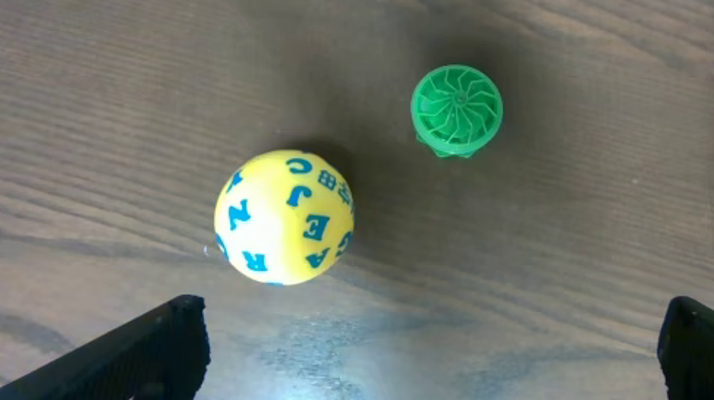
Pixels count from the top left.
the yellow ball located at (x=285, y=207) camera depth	20.8 cm
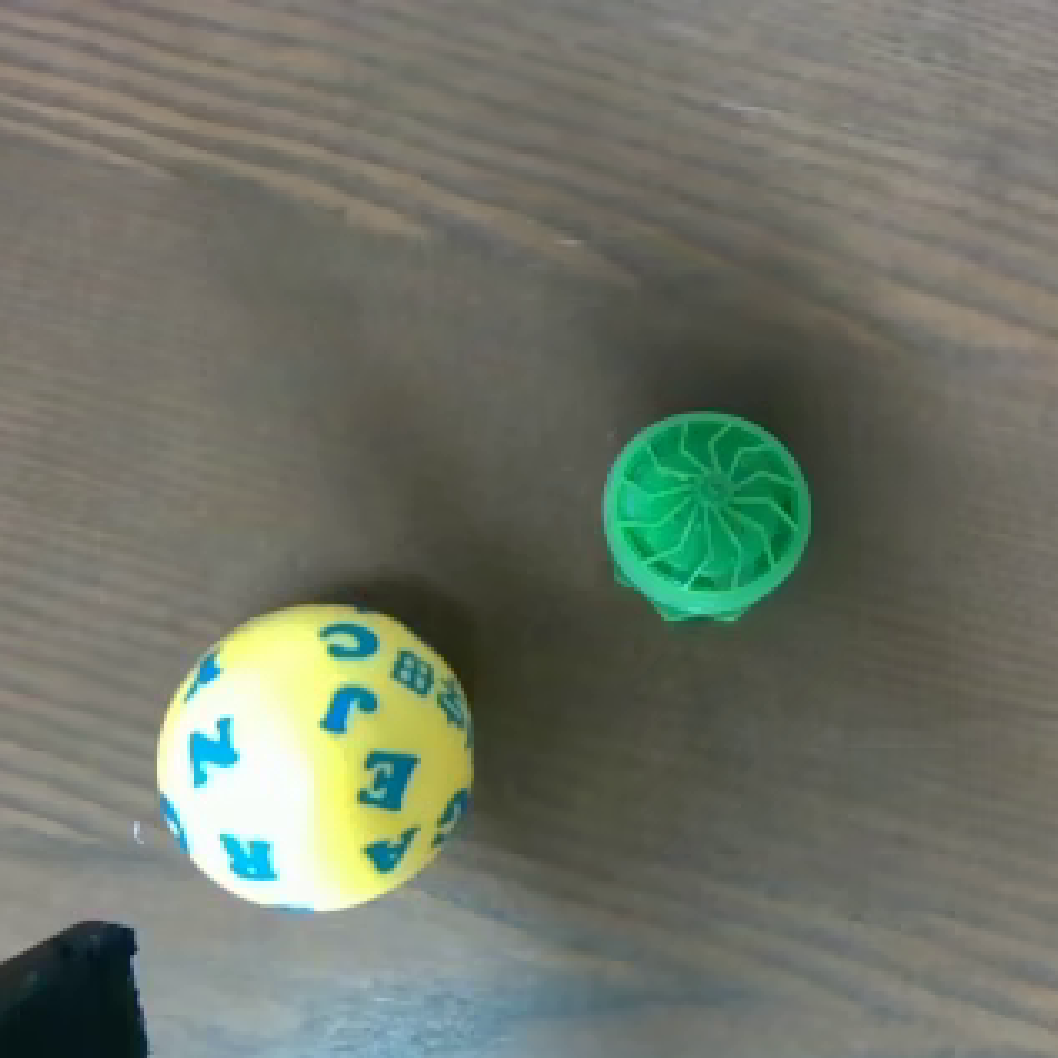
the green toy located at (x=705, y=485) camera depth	26.7 cm
